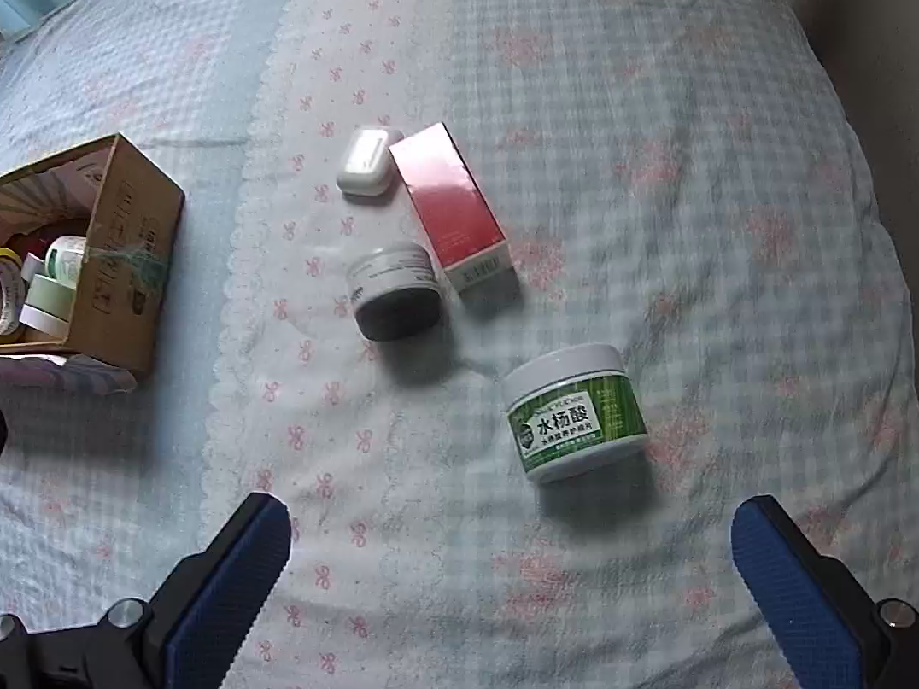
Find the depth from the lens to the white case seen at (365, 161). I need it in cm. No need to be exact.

35

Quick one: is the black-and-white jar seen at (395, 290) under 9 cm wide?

yep

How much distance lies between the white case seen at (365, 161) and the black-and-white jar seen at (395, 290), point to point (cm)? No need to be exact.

12

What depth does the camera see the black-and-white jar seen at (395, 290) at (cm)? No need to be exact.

29

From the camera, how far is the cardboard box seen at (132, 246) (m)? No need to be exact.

0.32

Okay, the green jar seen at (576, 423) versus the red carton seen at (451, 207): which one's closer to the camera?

green jar

